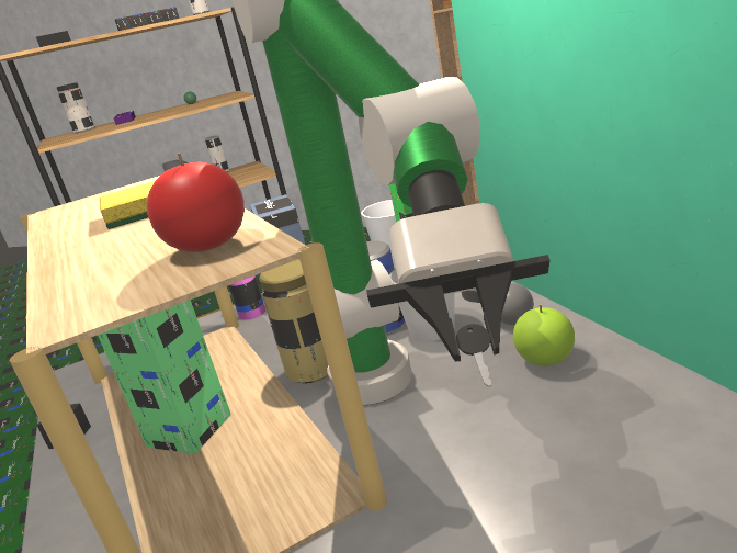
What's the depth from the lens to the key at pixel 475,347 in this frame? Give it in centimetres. about 42.1 centimetres
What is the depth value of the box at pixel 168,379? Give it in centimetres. about 66.9 centimetres
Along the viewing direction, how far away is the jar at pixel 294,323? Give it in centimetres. about 76.1 centimetres
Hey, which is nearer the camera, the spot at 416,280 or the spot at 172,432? the spot at 416,280
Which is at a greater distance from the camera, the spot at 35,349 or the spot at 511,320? the spot at 511,320
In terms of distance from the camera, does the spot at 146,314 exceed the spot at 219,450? no
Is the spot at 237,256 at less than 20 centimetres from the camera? no
